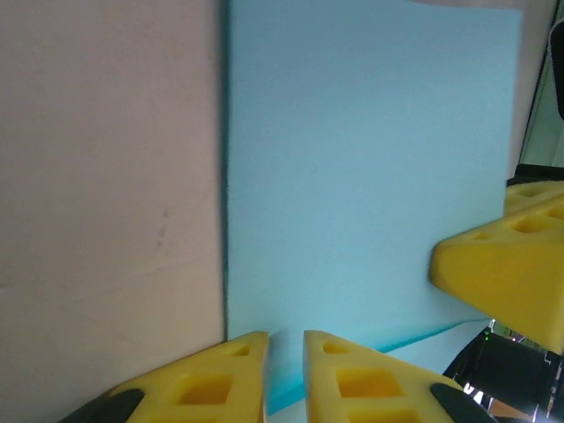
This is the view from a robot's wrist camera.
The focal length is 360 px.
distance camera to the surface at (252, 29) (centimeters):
6.9
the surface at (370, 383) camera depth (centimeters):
7.2
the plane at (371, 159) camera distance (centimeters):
10.3
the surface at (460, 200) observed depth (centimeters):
12.9
